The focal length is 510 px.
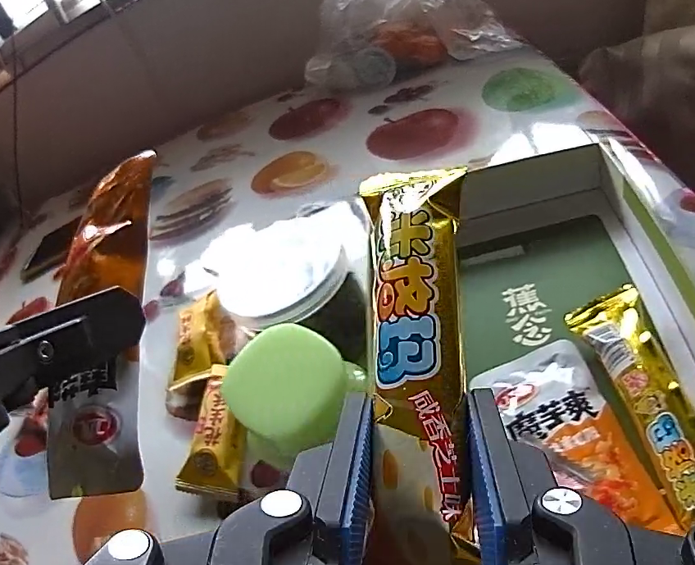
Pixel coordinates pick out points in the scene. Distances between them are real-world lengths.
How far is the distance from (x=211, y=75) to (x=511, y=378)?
58.5cm

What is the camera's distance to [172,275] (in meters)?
0.400

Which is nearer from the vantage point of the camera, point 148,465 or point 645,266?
point 645,266

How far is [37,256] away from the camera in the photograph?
1.805 feet

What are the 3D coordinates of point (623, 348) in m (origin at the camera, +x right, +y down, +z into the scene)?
(0.115, 0.029, 0.188)

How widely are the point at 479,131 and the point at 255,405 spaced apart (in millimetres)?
297

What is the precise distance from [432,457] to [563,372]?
0.136m

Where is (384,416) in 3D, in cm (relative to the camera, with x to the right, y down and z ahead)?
(0.8, 3.0, 11.0)

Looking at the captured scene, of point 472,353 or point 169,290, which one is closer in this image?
point 472,353

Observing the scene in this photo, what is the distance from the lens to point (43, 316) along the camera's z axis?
12.0 centimetres

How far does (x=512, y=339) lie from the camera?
239mm

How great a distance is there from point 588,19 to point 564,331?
56.5 cm

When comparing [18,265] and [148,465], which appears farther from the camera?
[18,265]

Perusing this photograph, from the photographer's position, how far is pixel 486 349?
0.791 ft

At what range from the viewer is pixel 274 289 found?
0.794ft

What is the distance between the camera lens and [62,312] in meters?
0.126

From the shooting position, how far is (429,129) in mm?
418

